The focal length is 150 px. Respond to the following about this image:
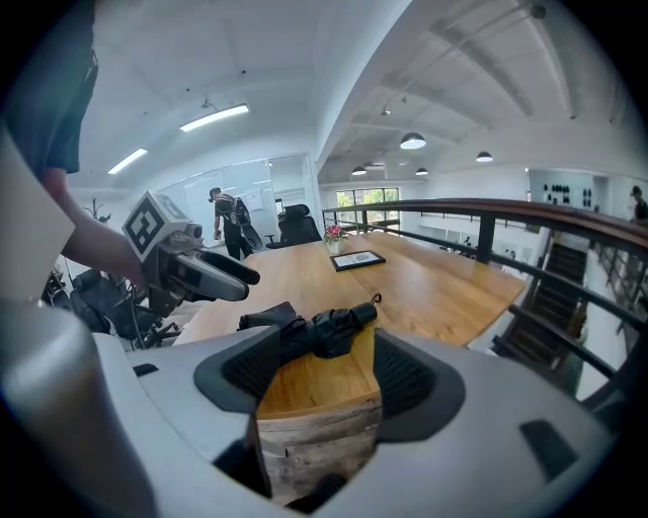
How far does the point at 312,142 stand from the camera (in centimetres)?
302.1

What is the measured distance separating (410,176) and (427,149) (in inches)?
50.19

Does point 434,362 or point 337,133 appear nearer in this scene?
point 434,362

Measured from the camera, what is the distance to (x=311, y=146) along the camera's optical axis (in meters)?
3.052

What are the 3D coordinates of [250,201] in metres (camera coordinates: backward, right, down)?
(-3.260, -1.735, -1.278)

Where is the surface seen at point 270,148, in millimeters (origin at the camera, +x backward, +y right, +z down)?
(-2910, -1212, -2433)

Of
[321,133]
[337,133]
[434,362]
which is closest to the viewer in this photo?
[434,362]

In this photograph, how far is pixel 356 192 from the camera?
213.36 inches

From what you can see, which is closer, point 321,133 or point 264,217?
point 321,133

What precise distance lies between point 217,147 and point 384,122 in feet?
14.225

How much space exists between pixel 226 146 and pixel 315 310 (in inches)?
162.81

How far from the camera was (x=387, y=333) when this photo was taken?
8.0 cm

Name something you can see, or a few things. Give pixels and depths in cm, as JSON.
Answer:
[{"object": "umbrella", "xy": [325, 331], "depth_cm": 23.6}]

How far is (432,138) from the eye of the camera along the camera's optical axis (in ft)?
12.094

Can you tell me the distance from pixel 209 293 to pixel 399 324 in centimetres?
33.0

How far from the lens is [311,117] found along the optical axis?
9.102 feet

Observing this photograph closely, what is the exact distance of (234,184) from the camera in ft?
10.031

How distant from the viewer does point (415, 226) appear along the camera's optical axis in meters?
6.228
